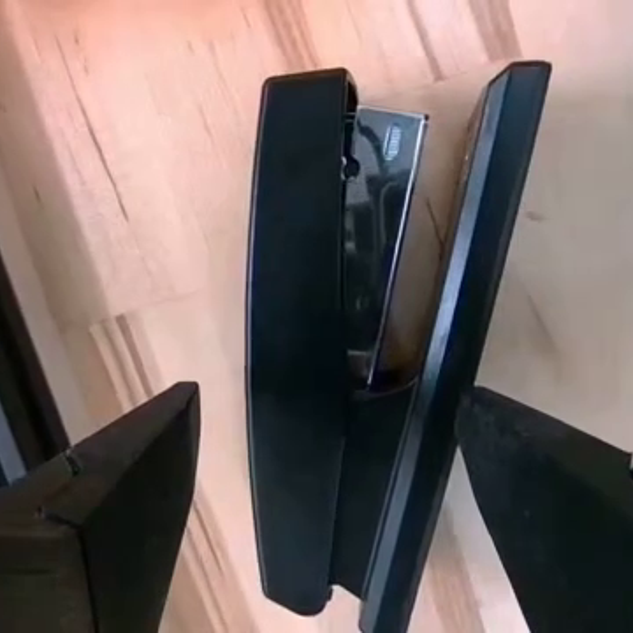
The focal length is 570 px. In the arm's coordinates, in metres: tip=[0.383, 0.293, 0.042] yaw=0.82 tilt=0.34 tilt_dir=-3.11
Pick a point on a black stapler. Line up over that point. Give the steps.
Black stapler: at (336, 334)
Where the gripper would land: (342, 419)
Error right in the picture ≈ -0.002 m
Error up in the picture ≈ 0.016 m
Picture right, in the arm's axes = (cos(yaw), sin(yaw)) = (cos(0.82), sin(0.82)) = (0.682, 0.731)
Picture up, in the arm's axes = (-sin(yaw), cos(yaw)) = (-0.731, 0.682)
Move = error right × picture right + error up × picture up = -0.002 × (0.682, 0.731) + 0.016 × (-0.731, 0.682) = (-0.013, 0.009) m
Target = tip + move = (0.383, 0.293) + (-0.013, 0.009) = (0.370, 0.302) m
Length of the move = √((-0.013)² + 0.009²) = 0.016 m
Lined up before the move (within 0.02 m)? 0.016 < 0.02, so yes
